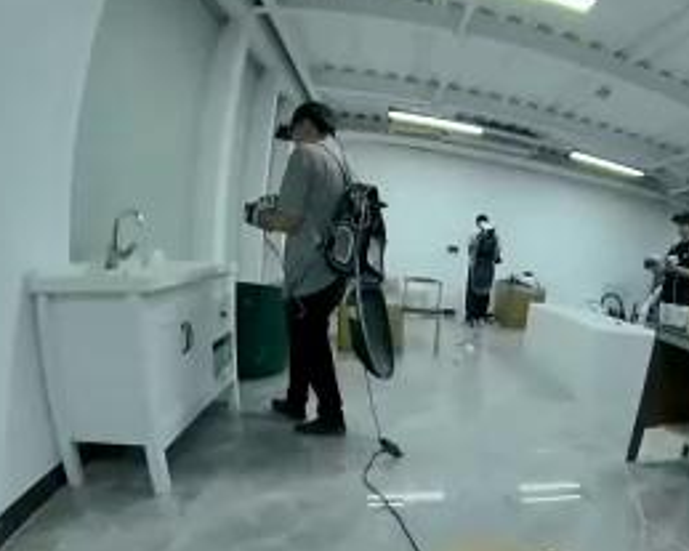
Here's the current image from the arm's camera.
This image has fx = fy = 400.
For pixel 264,286 and pixel 498,145, whose distance to the camera is larger?
pixel 498,145

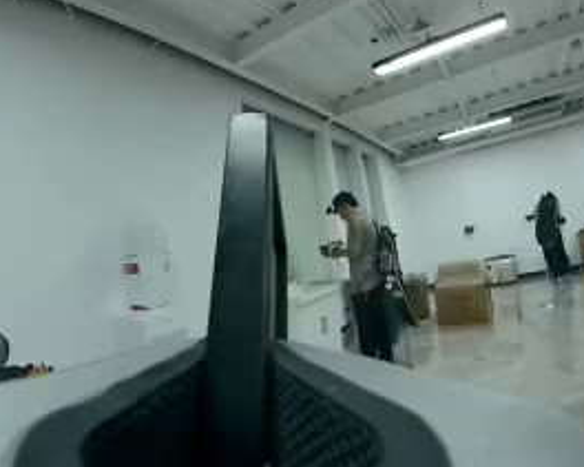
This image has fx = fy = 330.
For pixel 47,65 and pixel 124,49, whose distance to the camera is larger?
pixel 124,49

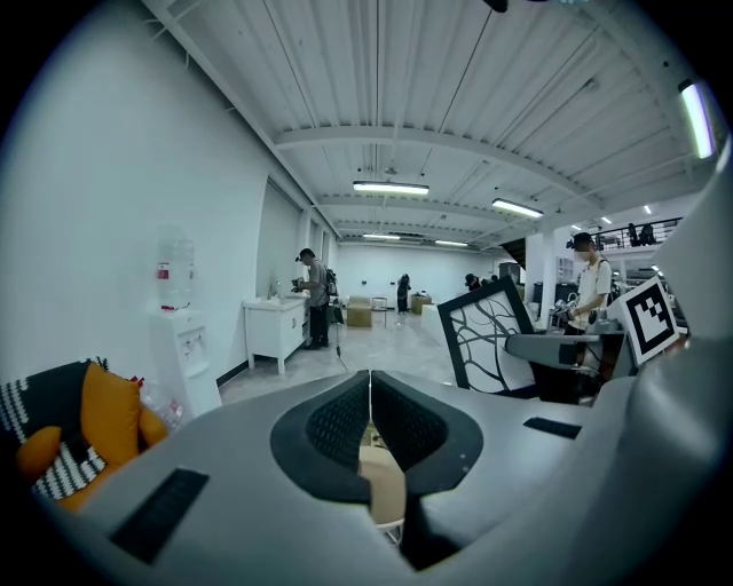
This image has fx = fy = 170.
For pixel 278,345 and pixel 423,341, whose distance to the camera is larger?
pixel 423,341

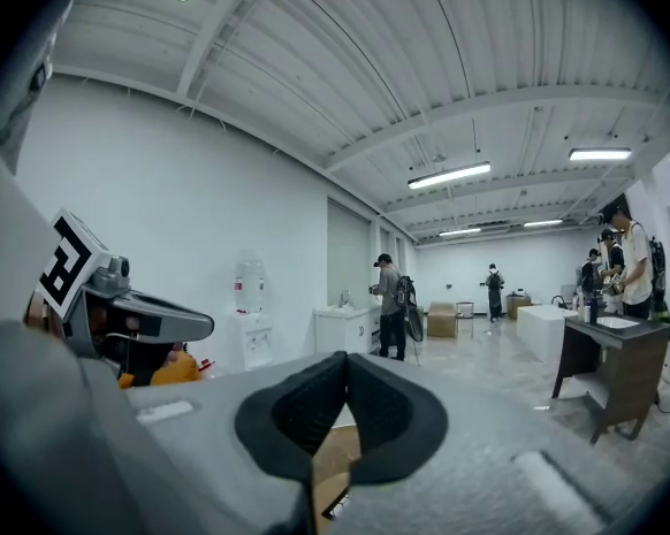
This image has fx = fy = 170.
For pixel 271,175 and pixel 448,283, whose distance to the camera is larger?
pixel 448,283

